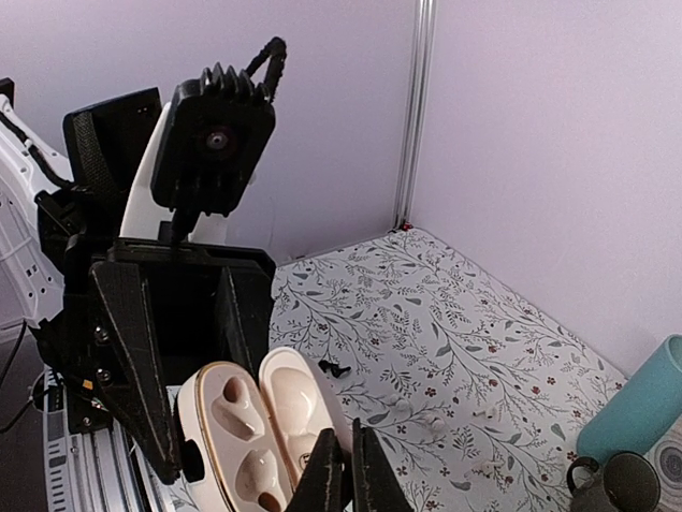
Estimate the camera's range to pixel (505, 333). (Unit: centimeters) That's 60.4 centimeters.
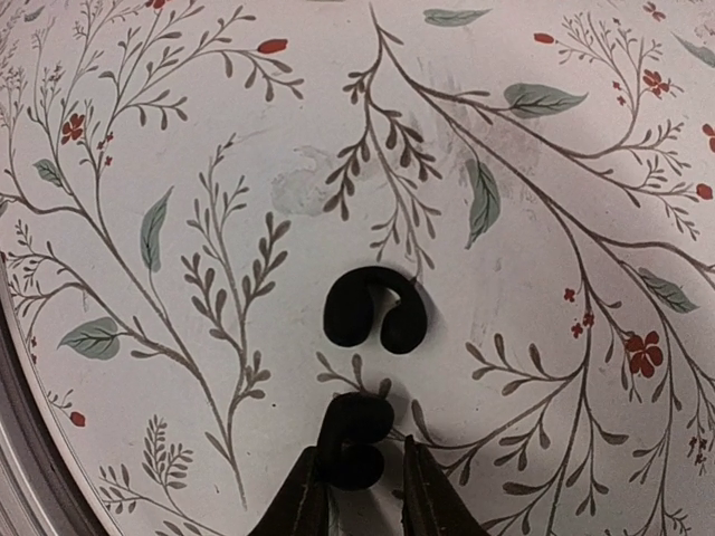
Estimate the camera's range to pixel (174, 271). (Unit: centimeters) That's 11.1 centimeters.
